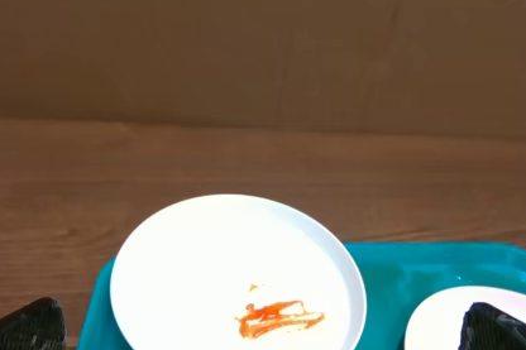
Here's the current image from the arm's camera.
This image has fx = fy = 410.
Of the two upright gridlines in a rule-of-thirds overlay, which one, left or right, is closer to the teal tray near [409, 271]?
right

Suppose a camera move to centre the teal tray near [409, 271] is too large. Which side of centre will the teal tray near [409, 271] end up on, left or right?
left

